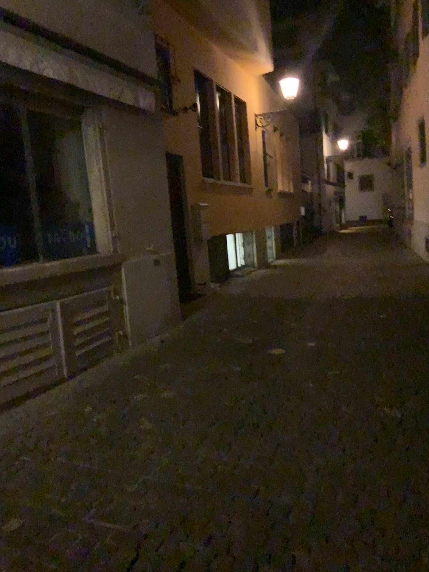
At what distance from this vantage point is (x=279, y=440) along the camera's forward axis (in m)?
3.14

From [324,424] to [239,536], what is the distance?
1.29 m

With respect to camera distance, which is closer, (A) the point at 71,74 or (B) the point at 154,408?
(B) the point at 154,408

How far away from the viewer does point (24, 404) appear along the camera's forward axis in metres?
3.85

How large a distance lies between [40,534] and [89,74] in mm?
3955

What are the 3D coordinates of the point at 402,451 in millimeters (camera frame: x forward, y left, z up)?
(2941, -1166, -1061)

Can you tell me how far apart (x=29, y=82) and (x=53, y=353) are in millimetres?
2393

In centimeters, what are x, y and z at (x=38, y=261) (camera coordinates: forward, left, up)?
(442, 163, 17)

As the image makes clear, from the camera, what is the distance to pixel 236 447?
3.08 meters

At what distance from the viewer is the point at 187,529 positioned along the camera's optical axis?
2.31m

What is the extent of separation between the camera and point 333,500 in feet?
8.17

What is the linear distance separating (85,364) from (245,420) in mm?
2013

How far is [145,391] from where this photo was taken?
4090 mm

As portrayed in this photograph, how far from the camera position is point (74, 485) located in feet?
8.88

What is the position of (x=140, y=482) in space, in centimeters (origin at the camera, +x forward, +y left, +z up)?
(272, 42, -116)

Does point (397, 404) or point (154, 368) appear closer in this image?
point (397, 404)

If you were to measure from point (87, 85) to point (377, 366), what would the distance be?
379cm

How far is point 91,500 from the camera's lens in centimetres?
256

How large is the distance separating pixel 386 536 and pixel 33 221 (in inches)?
148

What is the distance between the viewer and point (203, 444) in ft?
10.3
